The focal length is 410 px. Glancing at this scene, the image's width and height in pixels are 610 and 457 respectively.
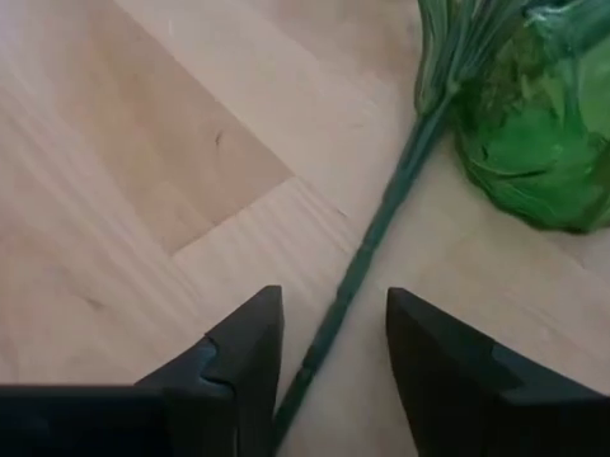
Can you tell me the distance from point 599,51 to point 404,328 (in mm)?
85

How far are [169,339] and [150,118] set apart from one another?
0.268 ft

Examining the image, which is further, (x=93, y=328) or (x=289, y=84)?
(x=289, y=84)

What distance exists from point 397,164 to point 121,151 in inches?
3.72

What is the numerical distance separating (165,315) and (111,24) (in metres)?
0.14

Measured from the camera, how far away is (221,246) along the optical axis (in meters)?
0.12

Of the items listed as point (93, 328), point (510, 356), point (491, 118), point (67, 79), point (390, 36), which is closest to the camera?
point (510, 356)

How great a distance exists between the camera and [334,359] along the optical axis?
107 mm

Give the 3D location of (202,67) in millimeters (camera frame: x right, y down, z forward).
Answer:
(-41, -64, 162)

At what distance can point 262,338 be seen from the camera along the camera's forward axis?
7.4 centimetres

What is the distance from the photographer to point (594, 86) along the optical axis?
0.339 ft

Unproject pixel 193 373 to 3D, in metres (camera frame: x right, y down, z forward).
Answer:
(-0.017, 0.022, 0.060)

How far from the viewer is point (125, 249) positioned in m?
0.12

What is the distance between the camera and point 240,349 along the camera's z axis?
0.226 feet

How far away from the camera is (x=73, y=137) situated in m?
0.14

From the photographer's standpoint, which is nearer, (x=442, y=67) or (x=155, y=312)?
(x=155, y=312)

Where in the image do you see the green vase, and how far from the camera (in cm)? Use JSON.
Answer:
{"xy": [563, 114], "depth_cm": 11.0}

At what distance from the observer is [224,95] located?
0.509ft
